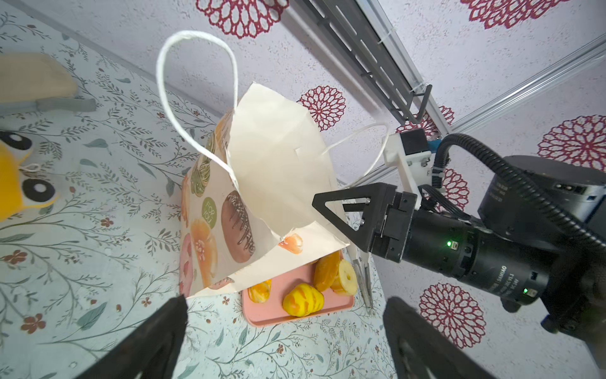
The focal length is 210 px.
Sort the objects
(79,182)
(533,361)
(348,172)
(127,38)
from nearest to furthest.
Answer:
(79,182), (127,38), (533,361), (348,172)

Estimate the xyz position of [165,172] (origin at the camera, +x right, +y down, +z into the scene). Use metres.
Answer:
(-0.238, -0.028, 0.424)

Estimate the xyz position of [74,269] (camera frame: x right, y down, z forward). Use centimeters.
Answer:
(-27.8, 10.2, 28.0)

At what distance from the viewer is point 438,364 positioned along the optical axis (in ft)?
0.206

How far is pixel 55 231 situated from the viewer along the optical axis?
0.932 ft

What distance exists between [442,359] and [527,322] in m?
0.864

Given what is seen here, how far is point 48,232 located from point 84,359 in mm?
157

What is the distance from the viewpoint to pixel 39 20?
0.399m

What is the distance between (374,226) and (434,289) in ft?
2.479

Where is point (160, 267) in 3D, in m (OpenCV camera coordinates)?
(-0.203, 0.122, 0.347)

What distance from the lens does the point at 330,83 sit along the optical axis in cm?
61.1

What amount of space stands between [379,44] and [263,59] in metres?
0.282

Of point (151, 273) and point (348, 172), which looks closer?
point (151, 273)

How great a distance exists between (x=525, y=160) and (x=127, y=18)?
0.659m

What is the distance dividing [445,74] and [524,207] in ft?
2.037

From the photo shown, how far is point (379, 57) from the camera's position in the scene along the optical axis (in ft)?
1.639

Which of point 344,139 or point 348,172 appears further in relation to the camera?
point 348,172

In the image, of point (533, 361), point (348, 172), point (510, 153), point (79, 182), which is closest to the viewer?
point (79, 182)

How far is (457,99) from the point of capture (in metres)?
0.692

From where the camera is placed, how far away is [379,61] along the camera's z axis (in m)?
0.502

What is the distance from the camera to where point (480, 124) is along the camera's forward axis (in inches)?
29.32

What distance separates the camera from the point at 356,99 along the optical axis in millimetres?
667

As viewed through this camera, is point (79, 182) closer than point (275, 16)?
Yes
